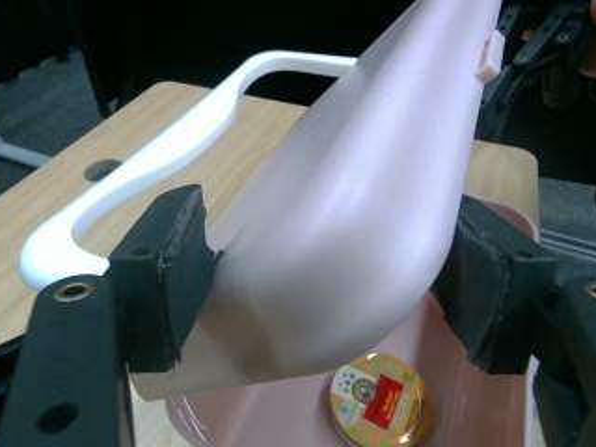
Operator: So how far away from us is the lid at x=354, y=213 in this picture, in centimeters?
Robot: 7.8cm
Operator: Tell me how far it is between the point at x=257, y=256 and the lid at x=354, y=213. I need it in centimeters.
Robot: 2.2cm
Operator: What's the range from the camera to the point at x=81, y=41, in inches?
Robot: 51.4in
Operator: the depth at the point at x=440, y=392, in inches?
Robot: 12.1in
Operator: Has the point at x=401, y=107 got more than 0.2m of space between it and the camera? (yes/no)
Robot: No
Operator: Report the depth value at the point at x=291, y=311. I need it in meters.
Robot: 0.080m
